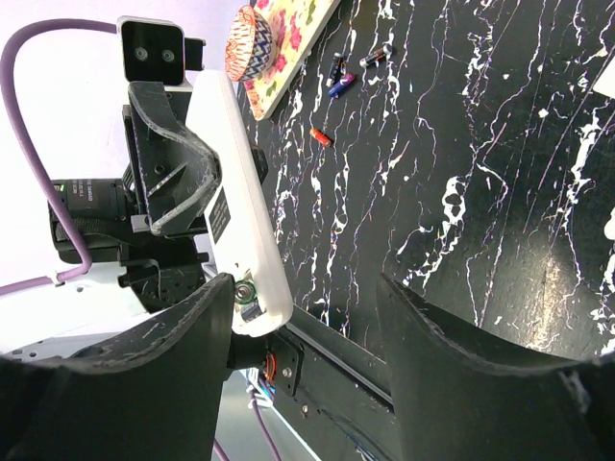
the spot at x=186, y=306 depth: 11 centimeters
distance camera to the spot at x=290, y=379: 53 centimeters
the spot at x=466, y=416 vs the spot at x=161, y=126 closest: the spot at x=466, y=416
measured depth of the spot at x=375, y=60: 43 centimeters
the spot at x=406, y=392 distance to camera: 10 centimeters
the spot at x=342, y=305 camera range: 46 centimeters
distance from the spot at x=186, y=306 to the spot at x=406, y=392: 7 centimeters
